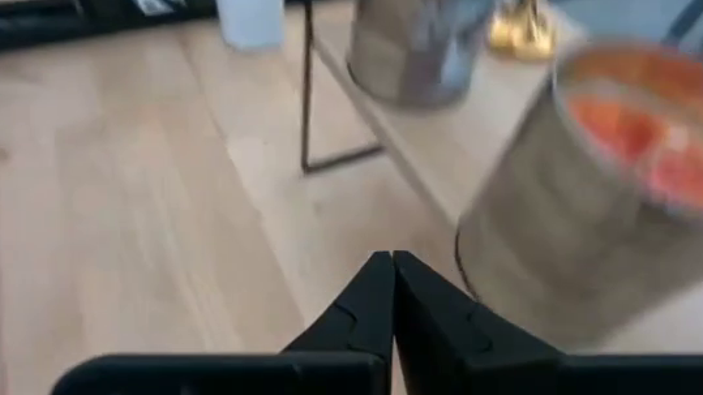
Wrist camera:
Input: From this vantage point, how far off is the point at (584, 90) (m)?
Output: 0.150 meters.
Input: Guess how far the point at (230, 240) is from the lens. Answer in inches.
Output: 13.1 inches.
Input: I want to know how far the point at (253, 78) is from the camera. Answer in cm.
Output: 44.9 centimeters.
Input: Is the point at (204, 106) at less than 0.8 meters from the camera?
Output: Yes.
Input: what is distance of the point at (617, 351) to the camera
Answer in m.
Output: 0.158 meters.
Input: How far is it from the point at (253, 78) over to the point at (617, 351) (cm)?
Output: 40.1 centimeters.
